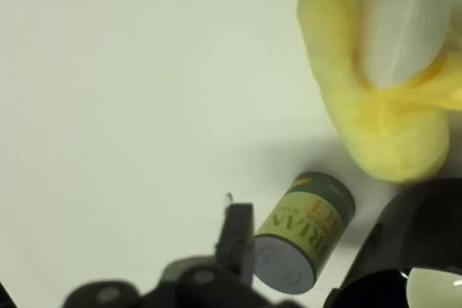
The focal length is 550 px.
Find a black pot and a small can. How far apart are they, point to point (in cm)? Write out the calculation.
Black pot: pixel (447, 218), depth ≈ 25.2 cm
Small can: pixel (302, 225), depth ≈ 29.5 cm
Difference in the image plane ≈ 6.7 cm
Depth difference = 29.5 − 25.2 = 4.3 cm
Total distance = √(difference in the image plane² + depth difference²) = √(6.7² + 4.3²) = 8.0 cm
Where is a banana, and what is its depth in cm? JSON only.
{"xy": [395, 132], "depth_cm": 22.6}
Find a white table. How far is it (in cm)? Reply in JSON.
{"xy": [111, 70], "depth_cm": 35.5}
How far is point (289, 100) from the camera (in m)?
0.30
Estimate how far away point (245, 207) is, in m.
0.15
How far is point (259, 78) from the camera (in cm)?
30.4
